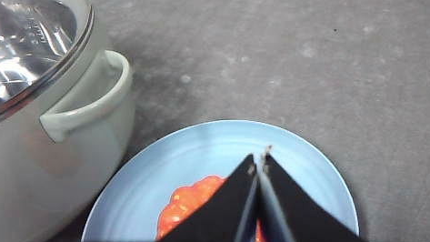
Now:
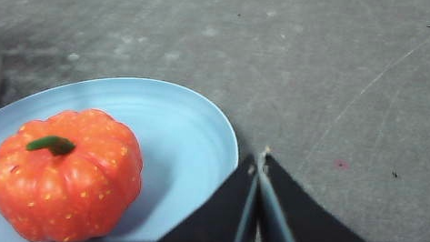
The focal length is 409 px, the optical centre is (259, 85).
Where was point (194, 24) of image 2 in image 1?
[291, 40]
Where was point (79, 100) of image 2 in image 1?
[203, 139]
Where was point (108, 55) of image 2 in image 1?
[216, 79]
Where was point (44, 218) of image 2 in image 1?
out of view
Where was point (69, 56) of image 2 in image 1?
[182, 78]
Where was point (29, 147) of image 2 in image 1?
hidden
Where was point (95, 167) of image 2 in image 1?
out of view
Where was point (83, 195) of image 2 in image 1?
out of view
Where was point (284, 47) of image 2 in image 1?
[384, 76]
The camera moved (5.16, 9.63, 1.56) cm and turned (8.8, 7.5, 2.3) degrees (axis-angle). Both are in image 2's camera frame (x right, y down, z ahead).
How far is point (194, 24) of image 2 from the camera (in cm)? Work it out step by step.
Same point in image 1: (291, 40)
Lens distortion: small
Without the rotation = (291, 40) rotated by (-8.8, -7.5, -2.3) degrees = (237, 103)
Shift in y = 103 - 24 = 79 px
Pixels from centre = 103 - 85 = 18 px
Depth = (focal length × move down - pixels from centre × move ahead) / shift = (409 × 9.63 - 18 × 1.56) / 79 = (3938.67 - 28.08) / 79 = 3910.59 / 79 = 49.5 cm
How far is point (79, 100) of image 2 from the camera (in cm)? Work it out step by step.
Same point in image 1: (203, 139)
Lens distortion: small
Without the rotation = (203, 139) rotated by (-8.8, -7.5, -2.3) degrees = (148, 211)
Shift in y = 211 - 100 = 111 px
Pixels from centre = 211 - 85 = 126 px
Depth = (focal length × move down - pixels from centre × move ahead) / shift = (409 × 9.63 - 126 × 1.56) / 111 = (3938.67 - 196.56) / 111 = 3742.11 / 111 = 33.7 cm
